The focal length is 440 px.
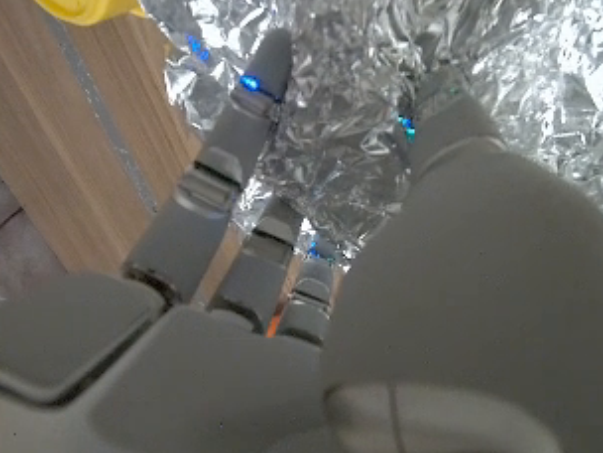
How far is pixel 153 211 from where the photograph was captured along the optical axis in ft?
1.22

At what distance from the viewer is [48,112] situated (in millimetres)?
370

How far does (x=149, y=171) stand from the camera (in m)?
0.34

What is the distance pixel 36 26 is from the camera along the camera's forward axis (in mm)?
310

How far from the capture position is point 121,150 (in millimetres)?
342

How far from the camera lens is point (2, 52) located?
35.3 centimetres

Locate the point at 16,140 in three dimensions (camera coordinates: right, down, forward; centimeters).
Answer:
(-26.5, -7.5, 43.3)

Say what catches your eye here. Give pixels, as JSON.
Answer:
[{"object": "foil", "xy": [558, 0]}]

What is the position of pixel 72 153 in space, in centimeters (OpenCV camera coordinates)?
(-19.3, -5.7, 38.9)

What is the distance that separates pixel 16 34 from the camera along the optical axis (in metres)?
0.33

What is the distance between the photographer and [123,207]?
397 mm

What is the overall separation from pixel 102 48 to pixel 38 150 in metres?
0.18
